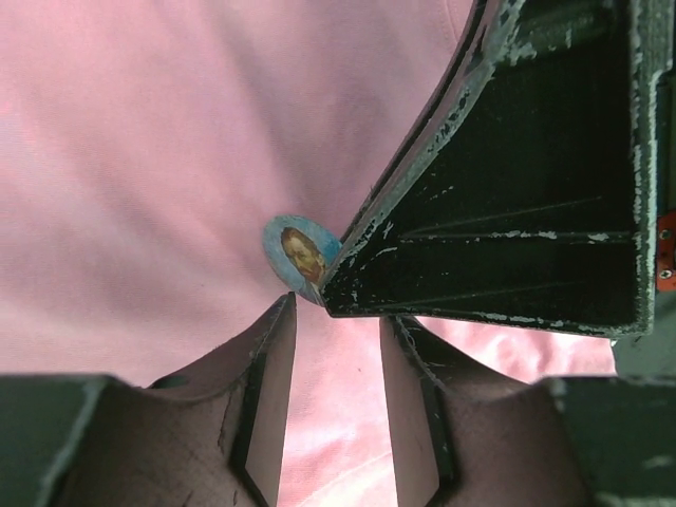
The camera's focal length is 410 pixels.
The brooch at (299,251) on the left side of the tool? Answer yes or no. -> Yes
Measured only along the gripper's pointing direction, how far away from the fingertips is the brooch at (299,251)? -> That'd be 2.0 cm.
